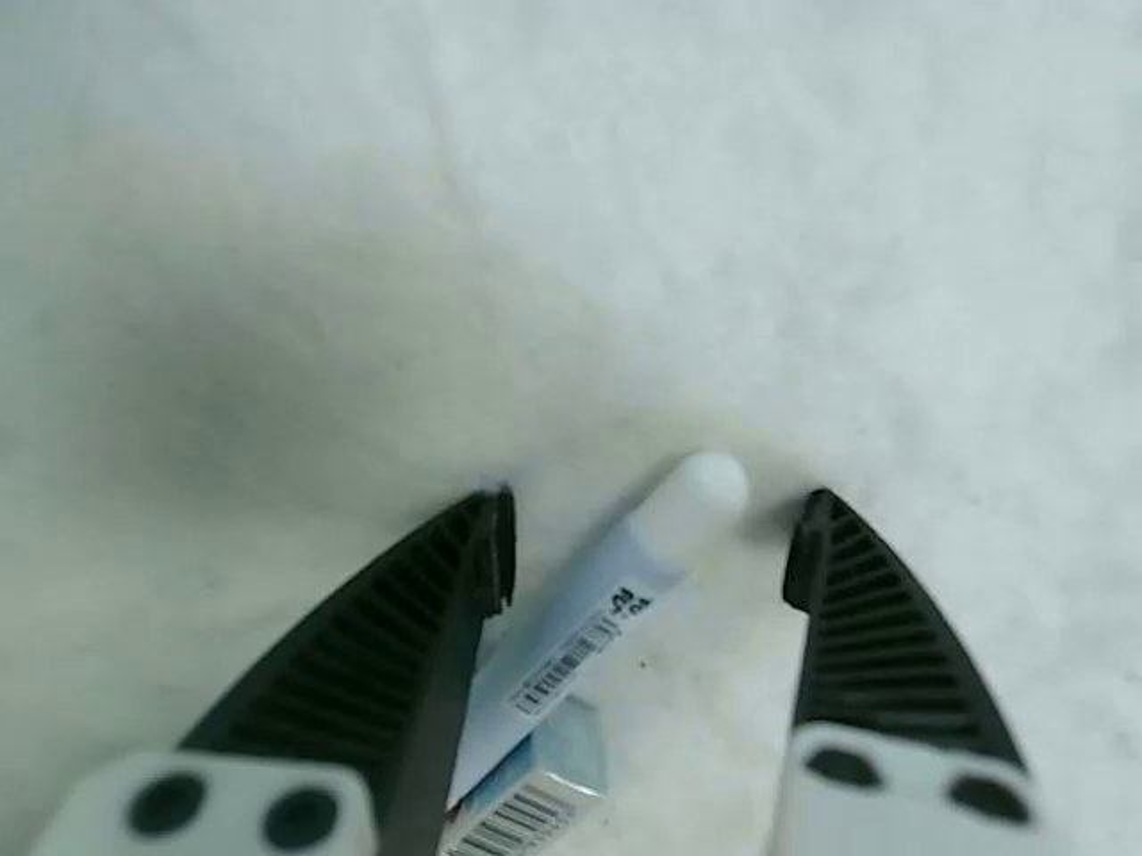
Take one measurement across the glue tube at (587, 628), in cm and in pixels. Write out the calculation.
True size ≈ 1.2 cm
Endpoints: (554, 596), (606, 647)
Apparent size = √((606 - 554)² + (647 - 596)²) = 73 px
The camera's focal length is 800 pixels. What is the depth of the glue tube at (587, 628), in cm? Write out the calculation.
Depth = focal length · true size / apparent size = 800 · 1.2 / 73 = 13.2 cm
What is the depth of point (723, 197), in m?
0.11
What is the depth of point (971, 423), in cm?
12.2
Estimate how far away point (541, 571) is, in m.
0.14
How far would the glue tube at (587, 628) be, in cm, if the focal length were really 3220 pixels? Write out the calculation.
Depth = focal length · true size / apparent size = 3220 · 1.2 / 73 = 52.9 cm
